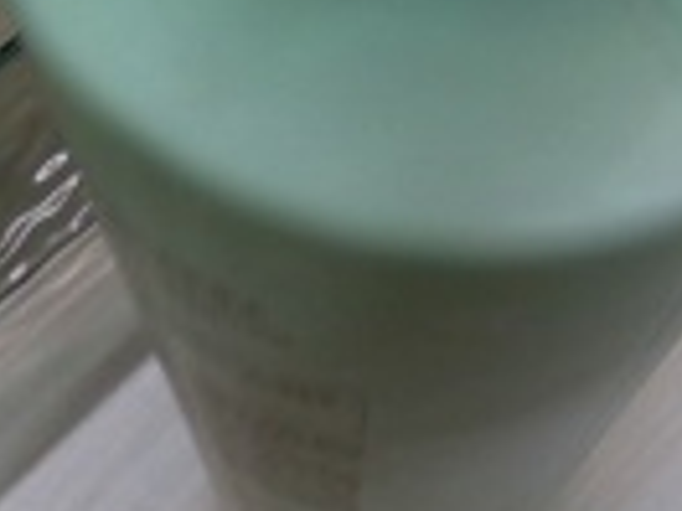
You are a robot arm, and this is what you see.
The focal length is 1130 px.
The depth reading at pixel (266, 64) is 91 millimeters.
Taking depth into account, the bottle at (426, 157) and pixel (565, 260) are 14 millimeters apart.
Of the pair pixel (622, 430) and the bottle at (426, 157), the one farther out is pixel (622, 430).
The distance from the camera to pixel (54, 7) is 95 millimeters.
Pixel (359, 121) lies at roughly 89 millimeters from the camera.
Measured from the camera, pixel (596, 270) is 91 millimeters away.
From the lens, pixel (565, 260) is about 88 millimeters away.
